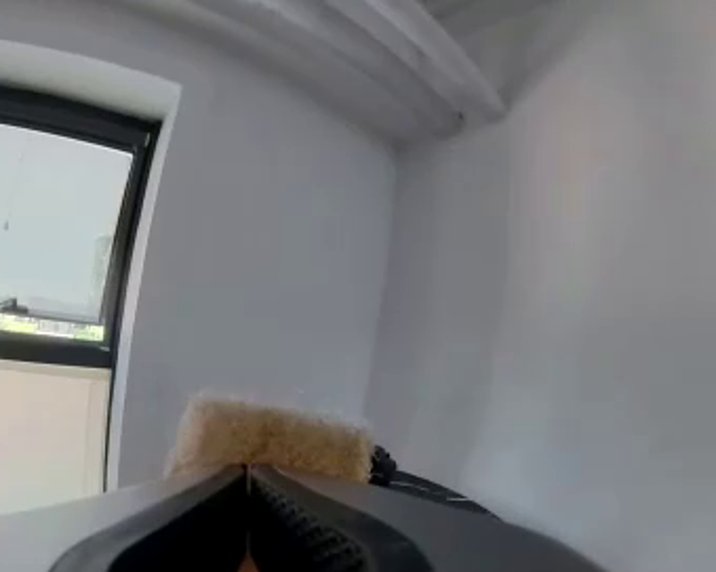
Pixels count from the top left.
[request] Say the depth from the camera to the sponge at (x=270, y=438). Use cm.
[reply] 10.9 centimeters
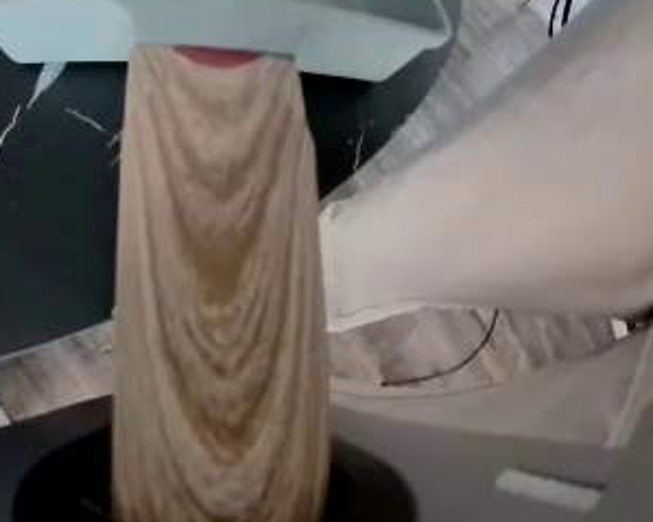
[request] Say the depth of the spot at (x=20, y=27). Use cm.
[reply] 6.0 centimeters
